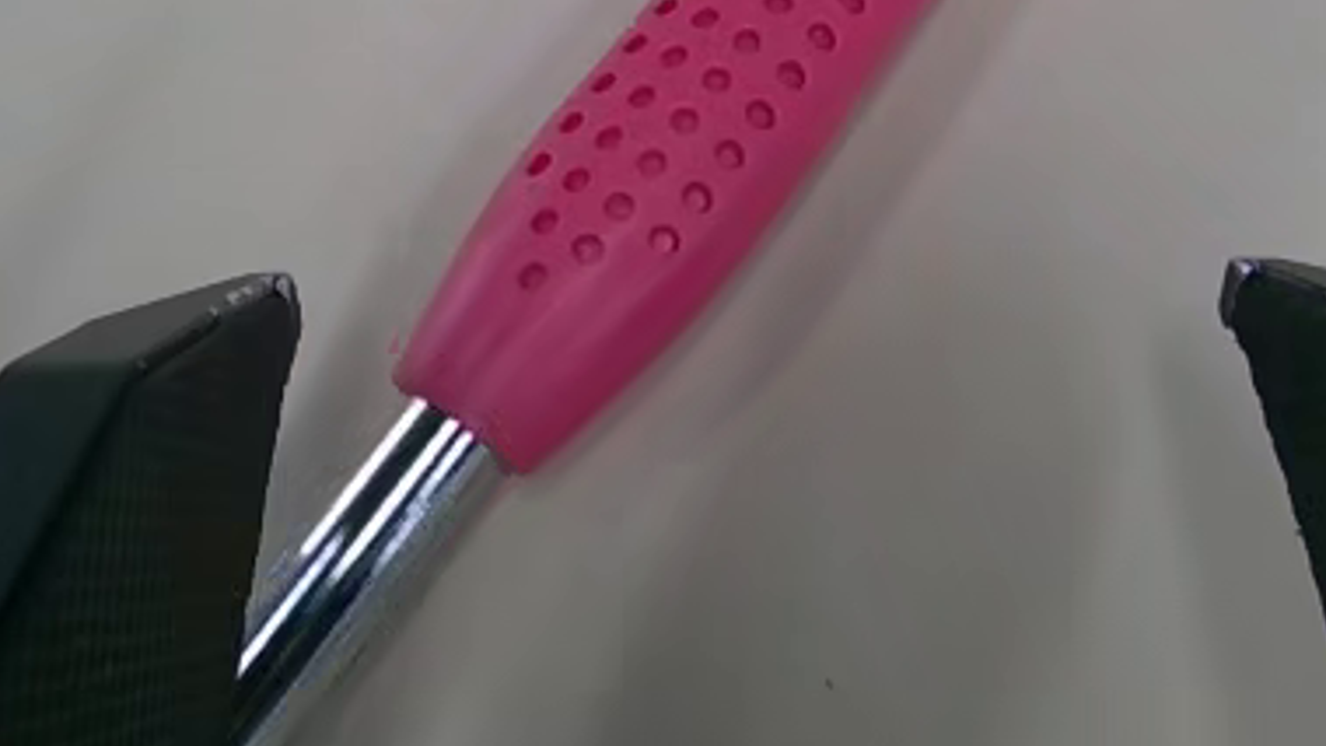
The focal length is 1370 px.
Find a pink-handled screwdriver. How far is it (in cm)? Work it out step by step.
Pixel: (666, 166)
Edges: (530, 147), (711, 291)
Apparent span = √((711 - 530)² + (291 - 147)²) = 231 px
True span ≈ 2.0 cm
Distance = focal length × true span / apparent span = 1370 × 2.0 / 231 = 11.9 cm
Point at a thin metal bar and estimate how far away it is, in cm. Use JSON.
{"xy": [316, 614], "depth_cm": 10.9}
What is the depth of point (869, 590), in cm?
11.0
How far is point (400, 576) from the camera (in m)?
0.111
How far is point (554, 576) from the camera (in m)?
0.112
